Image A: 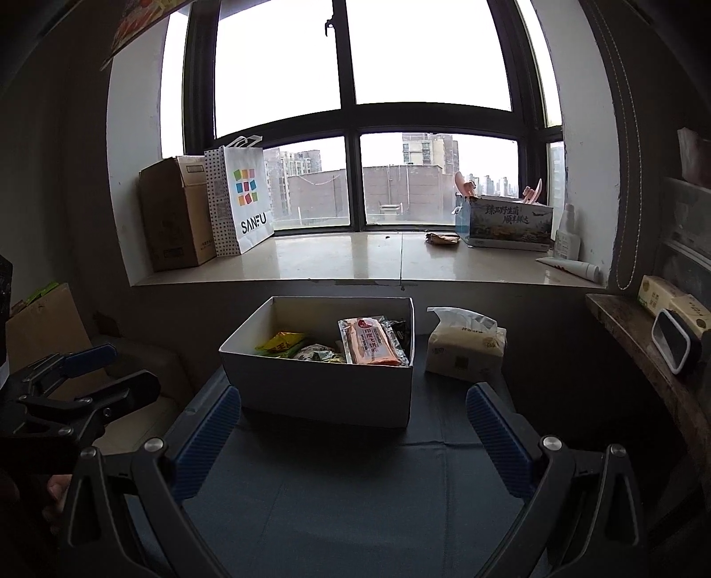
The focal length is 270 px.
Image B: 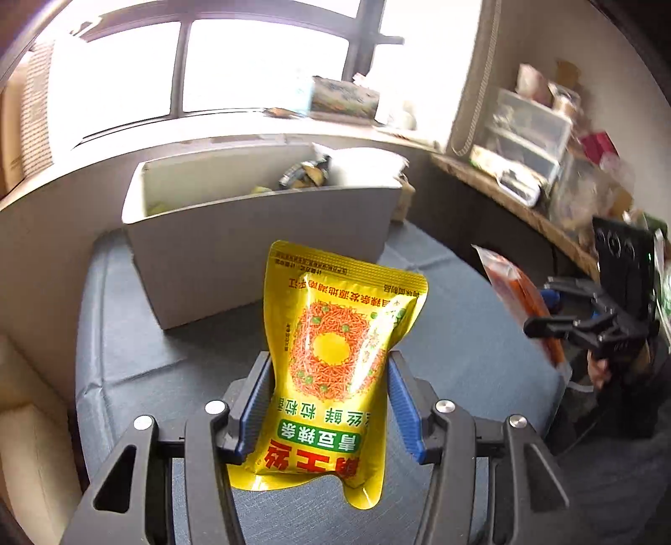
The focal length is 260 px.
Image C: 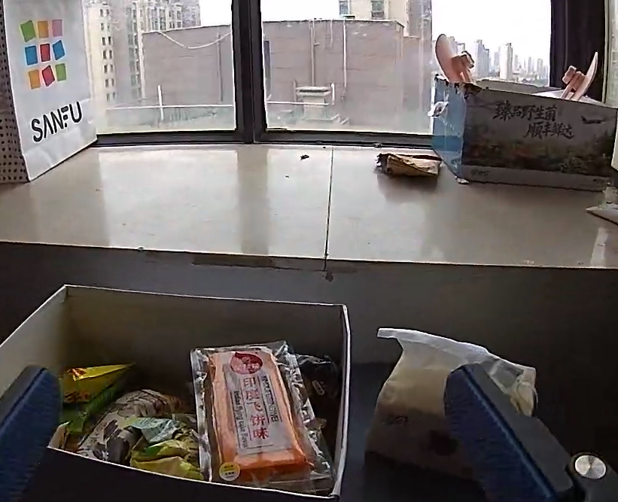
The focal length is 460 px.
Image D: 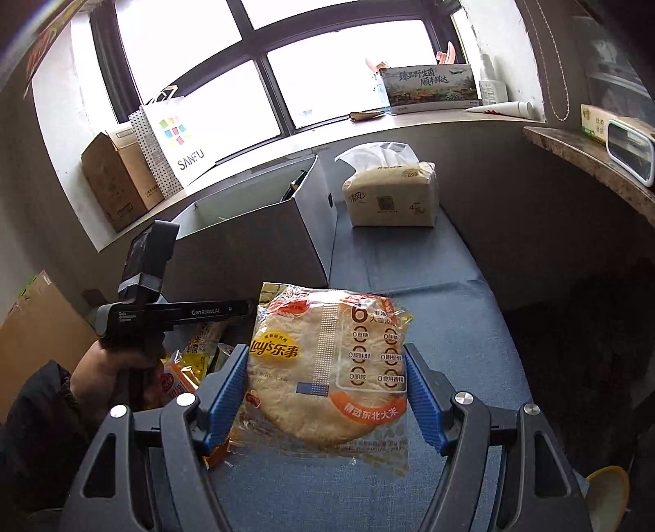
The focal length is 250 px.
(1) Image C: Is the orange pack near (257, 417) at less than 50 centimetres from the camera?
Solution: Yes.
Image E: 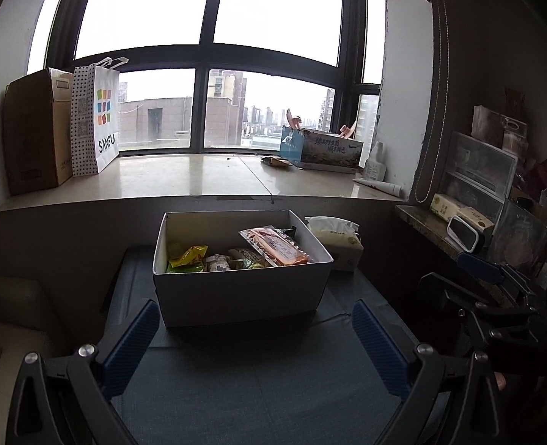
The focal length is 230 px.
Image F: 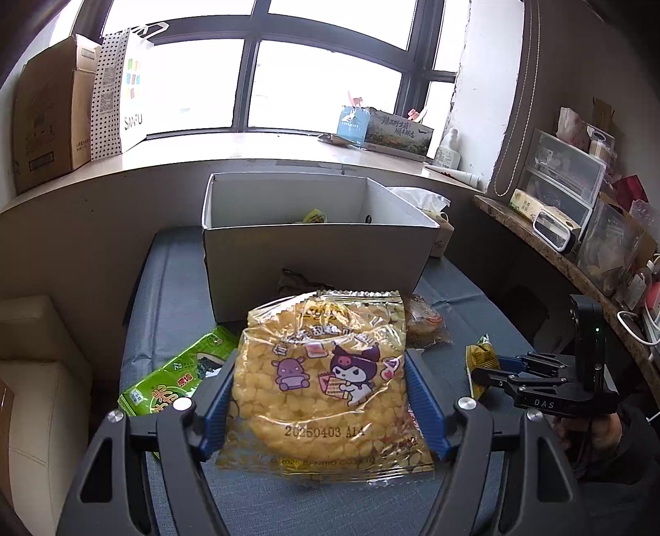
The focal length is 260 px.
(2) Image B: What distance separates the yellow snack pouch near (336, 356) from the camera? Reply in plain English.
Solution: Its depth is about 10.8 centimetres.
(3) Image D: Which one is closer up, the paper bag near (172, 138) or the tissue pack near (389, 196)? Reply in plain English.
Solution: That's the tissue pack.
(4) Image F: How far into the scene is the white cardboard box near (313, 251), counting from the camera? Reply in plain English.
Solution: I'd estimate 26.4 centimetres.
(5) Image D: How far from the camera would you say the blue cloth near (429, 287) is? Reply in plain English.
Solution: The depth is 26.0 centimetres.
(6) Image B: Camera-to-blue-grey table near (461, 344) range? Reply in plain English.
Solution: Estimated at 30.6 centimetres.
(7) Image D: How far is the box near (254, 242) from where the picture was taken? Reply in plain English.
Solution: I'd say 28.3 centimetres.
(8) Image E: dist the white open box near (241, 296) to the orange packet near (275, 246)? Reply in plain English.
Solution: roughly 12.4 centimetres
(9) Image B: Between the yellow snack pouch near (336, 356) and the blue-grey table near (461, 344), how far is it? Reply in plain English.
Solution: It comes to 26.5 centimetres.
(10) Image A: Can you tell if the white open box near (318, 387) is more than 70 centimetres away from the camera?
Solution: No.
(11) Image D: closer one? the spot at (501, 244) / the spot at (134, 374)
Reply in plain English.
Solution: The spot at (134, 374) is nearer.
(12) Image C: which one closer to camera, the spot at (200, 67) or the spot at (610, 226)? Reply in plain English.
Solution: the spot at (610, 226)
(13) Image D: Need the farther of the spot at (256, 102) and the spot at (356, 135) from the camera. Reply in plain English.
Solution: The spot at (256, 102) is farther.
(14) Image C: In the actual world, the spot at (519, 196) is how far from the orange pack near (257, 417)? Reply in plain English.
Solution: Roughly 56.7 centimetres in a straight line.
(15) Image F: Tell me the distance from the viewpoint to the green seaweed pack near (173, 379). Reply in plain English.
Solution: 18.4 centimetres from the camera.
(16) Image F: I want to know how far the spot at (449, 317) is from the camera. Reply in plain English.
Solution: The camera is 35.7 centimetres from the spot at (449, 317).
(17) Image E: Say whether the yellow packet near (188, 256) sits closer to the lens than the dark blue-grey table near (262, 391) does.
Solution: No.
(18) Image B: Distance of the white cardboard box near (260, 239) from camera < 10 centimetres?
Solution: No.
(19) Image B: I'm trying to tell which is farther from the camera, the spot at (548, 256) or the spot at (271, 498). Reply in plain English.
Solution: Looks like the spot at (548, 256).
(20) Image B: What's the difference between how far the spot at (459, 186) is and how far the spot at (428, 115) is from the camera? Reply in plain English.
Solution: 21.2 centimetres.
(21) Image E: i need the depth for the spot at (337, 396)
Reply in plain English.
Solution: Looks like 27.0 centimetres.
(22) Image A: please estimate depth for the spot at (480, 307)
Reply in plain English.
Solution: About 55.7 centimetres from the camera.
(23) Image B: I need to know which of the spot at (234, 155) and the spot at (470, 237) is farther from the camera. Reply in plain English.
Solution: The spot at (470, 237), by depth.
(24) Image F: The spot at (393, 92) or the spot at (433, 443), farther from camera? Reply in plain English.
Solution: The farther one is the spot at (393, 92).
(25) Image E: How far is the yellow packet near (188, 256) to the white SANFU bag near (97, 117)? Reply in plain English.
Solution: That's roughly 66.7 centimetres.
